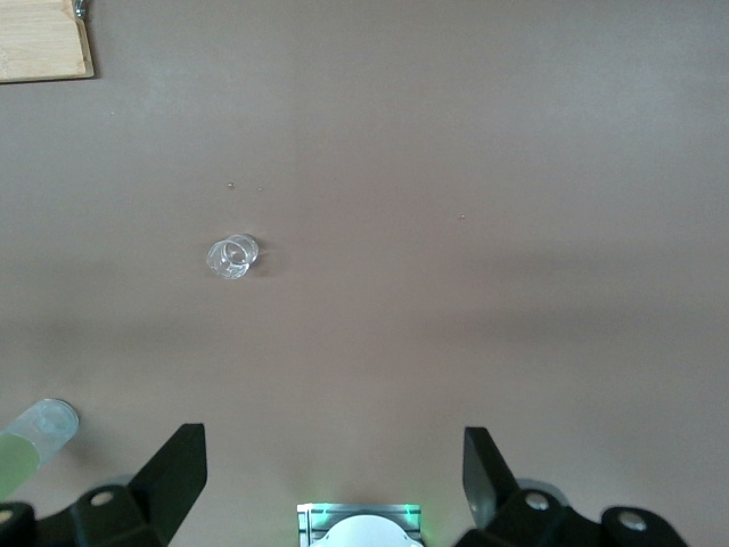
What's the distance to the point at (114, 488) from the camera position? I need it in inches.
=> roughly 4.5 inches
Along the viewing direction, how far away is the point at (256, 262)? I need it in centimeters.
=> roughly 59.4 centimeters
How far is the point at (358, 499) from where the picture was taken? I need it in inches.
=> roughly 27.5 inches
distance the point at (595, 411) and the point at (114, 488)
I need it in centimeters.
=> roughly 69.2 centimeters
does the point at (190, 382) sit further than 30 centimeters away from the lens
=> yes
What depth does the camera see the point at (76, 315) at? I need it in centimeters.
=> roughly 61.6 centimeters
